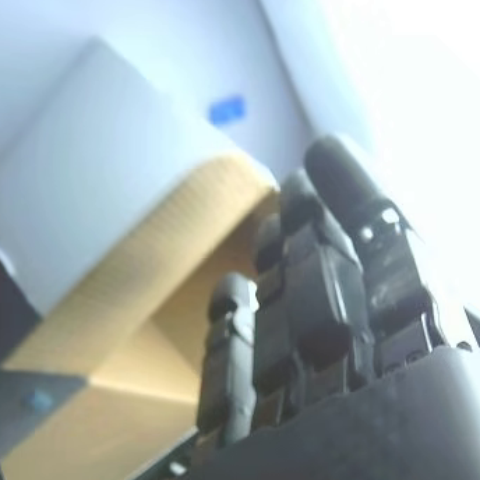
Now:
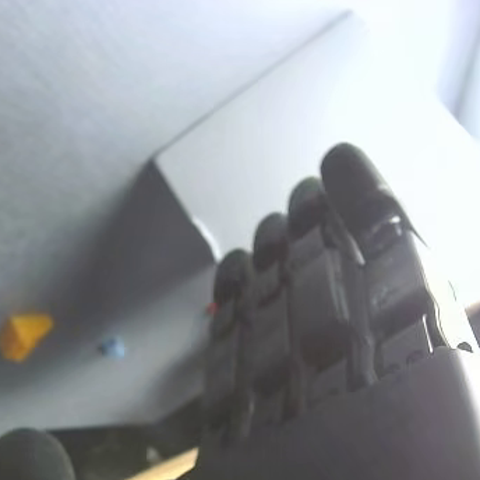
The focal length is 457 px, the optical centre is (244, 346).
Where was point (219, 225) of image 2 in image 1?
[11, 245]
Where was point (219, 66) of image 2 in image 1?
out of view
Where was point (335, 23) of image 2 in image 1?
[86, 56]
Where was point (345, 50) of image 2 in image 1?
[95, 76]
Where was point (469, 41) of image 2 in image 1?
[262, 47]
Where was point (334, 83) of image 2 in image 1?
[88, 103]
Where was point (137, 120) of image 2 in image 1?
out of view
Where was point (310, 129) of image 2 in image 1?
[74, 146]
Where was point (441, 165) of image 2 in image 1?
[173, 144]
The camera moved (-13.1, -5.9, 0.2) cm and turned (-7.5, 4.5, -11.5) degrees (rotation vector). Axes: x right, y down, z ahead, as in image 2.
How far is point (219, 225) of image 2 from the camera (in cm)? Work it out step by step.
In image 1: (11, 245)
Lens distortion: small
Without the rotation = (11, 245) rotated by (7.5, -4.5, 11.5) degrees = (-14, 121)
Parallax in x = -14 - 219 = -233 px
Pixels from centre = -14 - 244 = -258 px
Depth = (focal length × move right - pixels from centre × move ahead) / parallax = (457 × (-13.1) - (-258) × 0.2) / (-233) = (-5986.7 - (-51.6)) / (-233) = -5935.1 / (-233) = 25.5 cm
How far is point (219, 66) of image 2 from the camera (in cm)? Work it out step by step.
In image 1: out of view, so can't triangulate
Depth ≈ 24.4 cm
